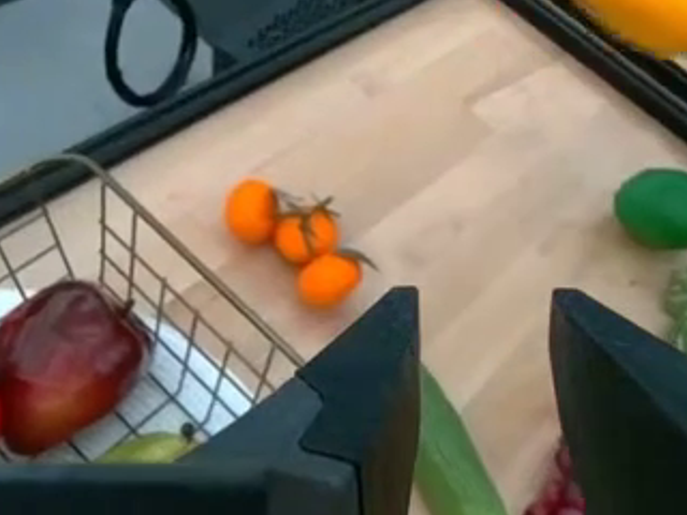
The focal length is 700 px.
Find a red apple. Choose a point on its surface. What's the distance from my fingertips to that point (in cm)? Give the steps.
Where the fingertips would meet: pixel (484, 325), depth ≈ 11.0 cm
Red apple: pixel (67, 348), depth ≈ 35.4 cm
Forward = object depth − fingertip depth = 35.4 − 11.0 = 24.4 cm
Right of the fingertips ≈ -19.1 cm
Down from the fingertips ≈ 5.5 cm
Distance = √(forward² + right² + down²) = √(24.4² + (-19.1)² + 5.5²) = 31.5 cm
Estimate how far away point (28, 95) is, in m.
1.544
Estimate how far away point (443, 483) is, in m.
0.408
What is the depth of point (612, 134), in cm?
67.3
